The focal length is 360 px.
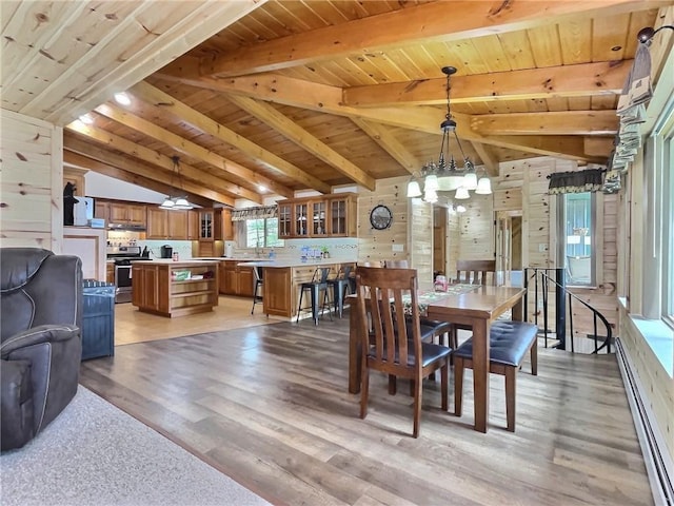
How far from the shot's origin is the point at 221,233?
29.4ft

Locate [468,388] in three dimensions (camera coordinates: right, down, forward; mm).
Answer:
(1068, 1102, 2916)

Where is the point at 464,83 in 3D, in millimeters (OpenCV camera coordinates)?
(1100, -1453, 3078)

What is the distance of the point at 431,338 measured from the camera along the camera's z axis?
289 cm

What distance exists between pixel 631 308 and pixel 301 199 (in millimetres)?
5657

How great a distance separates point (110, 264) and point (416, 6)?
737 centimetres

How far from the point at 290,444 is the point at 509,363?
4.56 feet

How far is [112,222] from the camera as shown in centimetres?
759

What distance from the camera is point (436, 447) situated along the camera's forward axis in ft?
6.56

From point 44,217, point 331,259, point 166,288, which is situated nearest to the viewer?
point 44,217

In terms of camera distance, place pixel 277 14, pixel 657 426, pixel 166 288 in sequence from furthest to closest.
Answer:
1. pixel 166 288
2. pixel 277 14
3. pixel 657 426

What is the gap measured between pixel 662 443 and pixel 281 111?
4695mm

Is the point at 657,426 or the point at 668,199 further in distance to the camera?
the point at 668,199

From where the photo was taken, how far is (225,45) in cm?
308

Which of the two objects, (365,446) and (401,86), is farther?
(401,86)

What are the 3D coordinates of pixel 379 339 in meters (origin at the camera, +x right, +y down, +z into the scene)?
(0.27, 0.56, 2.29)

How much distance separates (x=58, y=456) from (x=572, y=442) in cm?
279

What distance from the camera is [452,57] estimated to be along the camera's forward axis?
9.15ft

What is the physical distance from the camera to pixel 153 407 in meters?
2.46

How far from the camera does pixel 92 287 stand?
12.2 feet

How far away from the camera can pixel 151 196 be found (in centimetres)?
833

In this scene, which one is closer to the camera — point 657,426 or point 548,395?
point 657,426

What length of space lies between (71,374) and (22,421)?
1.61ft
